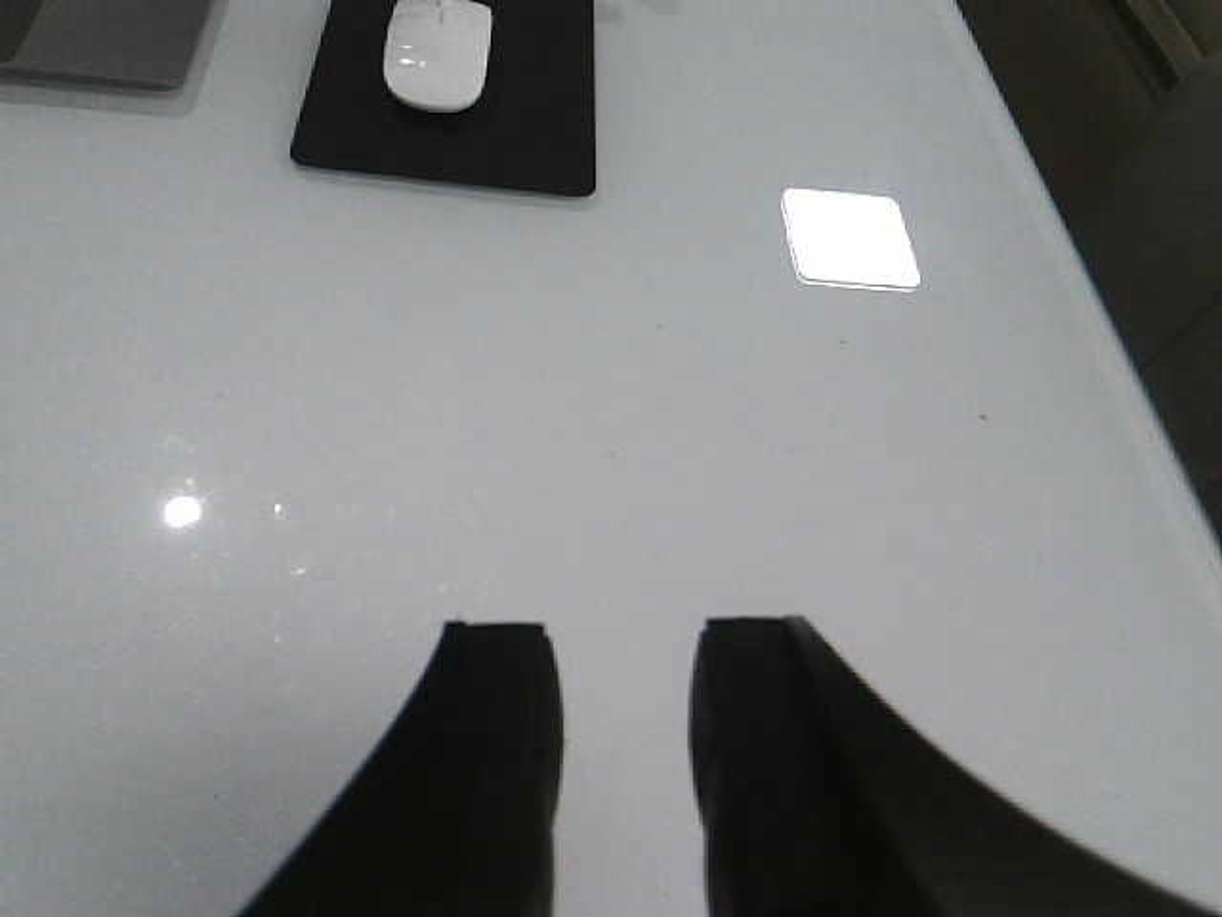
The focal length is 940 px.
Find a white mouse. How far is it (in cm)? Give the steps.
Pixel: (440, 39)
Edges: (384, 56), (487, 56)
Apparent span = 487 - 384 = 103 px
True span ≈ 5.8 cm
Depth = focal length · true span / apparent span = 940 · 5.8 / 103 = 52.9 cm
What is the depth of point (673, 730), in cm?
35.4
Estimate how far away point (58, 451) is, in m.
0.38
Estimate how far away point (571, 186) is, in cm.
52.1
